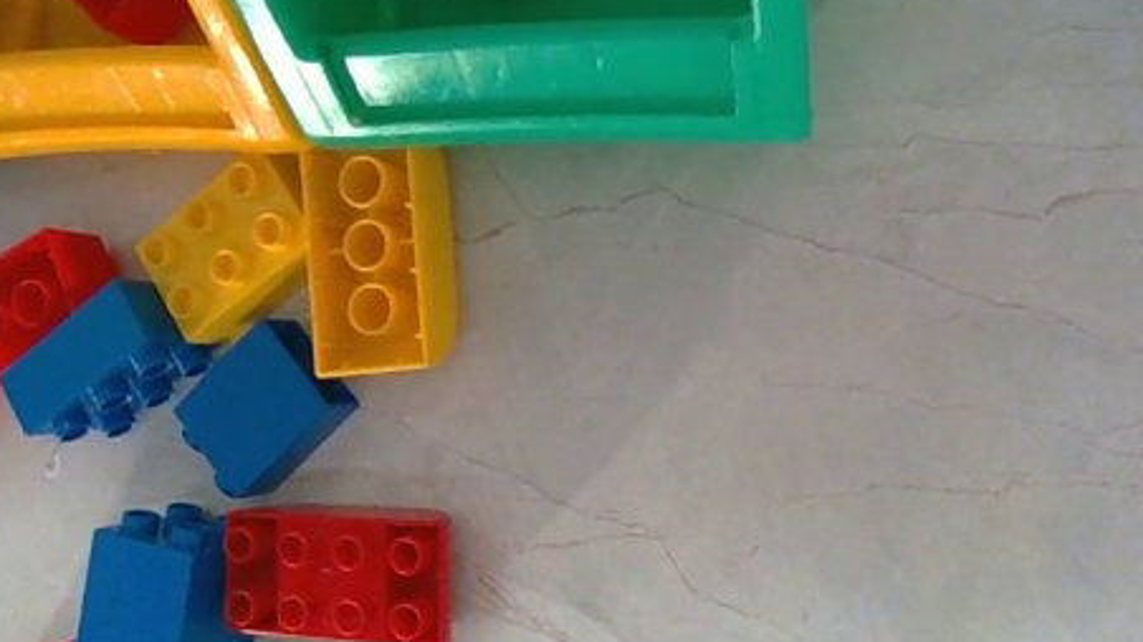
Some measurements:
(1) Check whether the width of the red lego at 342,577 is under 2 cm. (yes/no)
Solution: no
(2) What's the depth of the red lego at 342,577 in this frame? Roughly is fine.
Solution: 25 cm
